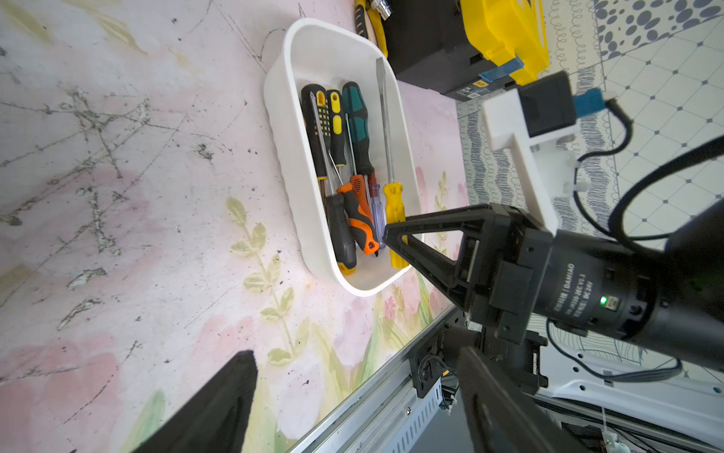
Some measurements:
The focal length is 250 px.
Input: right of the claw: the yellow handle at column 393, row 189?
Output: yes
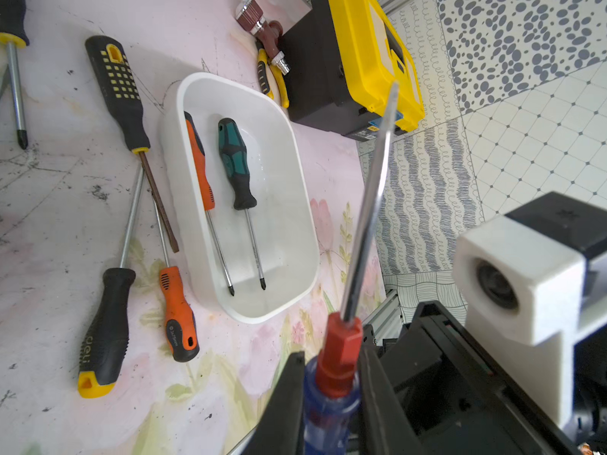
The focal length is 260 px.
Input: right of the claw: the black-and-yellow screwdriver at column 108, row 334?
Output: no
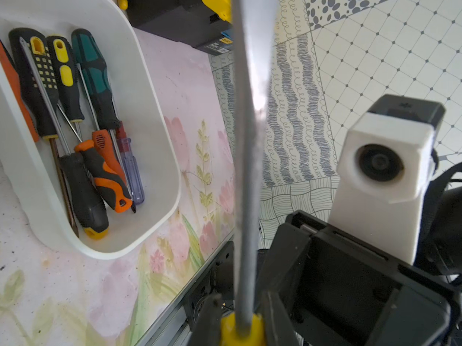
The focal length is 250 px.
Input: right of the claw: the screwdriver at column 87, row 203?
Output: no
